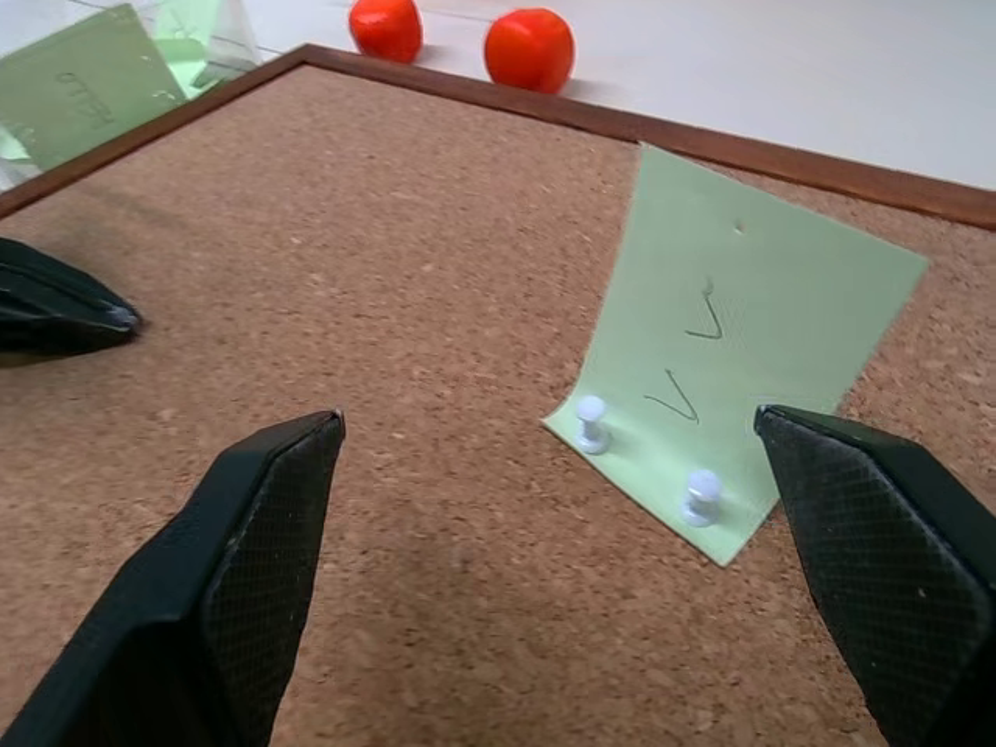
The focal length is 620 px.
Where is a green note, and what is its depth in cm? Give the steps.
Location: (749, 302)
Edges: (658, 517), (786, 202)
Size in the image = √((786 - 658)² + (517 - 202)²) = 340 px
Physical size ≈ 6.4 cm
Distance from the camera = focal length · physical size / size in the image = 620 · 6.4 / 340 = 11.7 cm
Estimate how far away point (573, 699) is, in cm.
10.4
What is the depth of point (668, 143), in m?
0.223
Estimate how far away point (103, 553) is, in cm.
13.5
